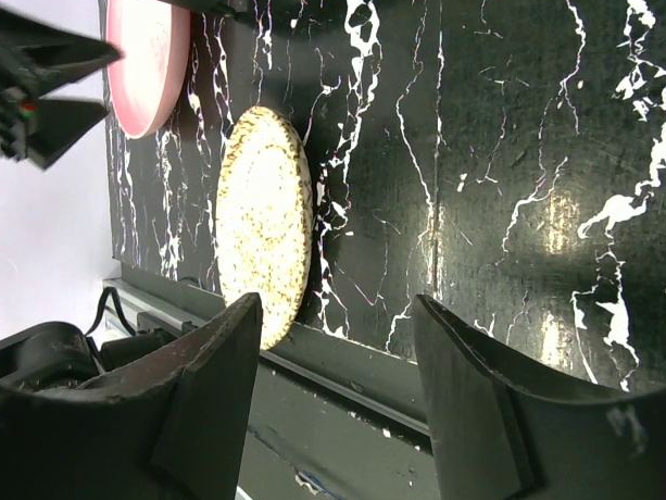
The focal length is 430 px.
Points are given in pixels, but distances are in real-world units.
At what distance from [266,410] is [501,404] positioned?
0.289m

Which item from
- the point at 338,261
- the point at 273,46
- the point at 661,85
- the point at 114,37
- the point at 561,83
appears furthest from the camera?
the point at 114,37

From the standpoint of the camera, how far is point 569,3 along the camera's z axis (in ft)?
0.487

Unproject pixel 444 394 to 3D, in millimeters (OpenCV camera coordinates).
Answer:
(28, 35, 104)

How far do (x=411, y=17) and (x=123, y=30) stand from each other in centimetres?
41.6

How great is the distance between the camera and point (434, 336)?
0.380 feet

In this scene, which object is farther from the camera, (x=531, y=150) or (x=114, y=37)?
(x=114, y=37)

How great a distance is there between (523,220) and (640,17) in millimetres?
75

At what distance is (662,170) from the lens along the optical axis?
0.433ft

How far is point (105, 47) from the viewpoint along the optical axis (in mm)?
335

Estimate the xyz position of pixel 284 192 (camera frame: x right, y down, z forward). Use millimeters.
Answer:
(-32, -38, 283)

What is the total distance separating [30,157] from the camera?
367 mm

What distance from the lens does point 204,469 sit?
0.286 feet

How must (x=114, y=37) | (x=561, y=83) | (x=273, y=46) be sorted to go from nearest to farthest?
(x=561, y=83), (x=273, y=46), (x=114, y=37)

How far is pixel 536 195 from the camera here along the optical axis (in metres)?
0.163

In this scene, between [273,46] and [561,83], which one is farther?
[273,46]

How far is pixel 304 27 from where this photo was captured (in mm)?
262

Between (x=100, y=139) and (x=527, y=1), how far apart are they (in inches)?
26.03

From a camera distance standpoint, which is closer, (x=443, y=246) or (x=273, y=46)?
(x=443, y=246)

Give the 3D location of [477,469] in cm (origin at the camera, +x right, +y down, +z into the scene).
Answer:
(2.8, 4.2, 8.0)

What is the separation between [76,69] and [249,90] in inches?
4.93

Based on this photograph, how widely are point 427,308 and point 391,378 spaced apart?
131 millimetres

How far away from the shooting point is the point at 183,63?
37.3 cm
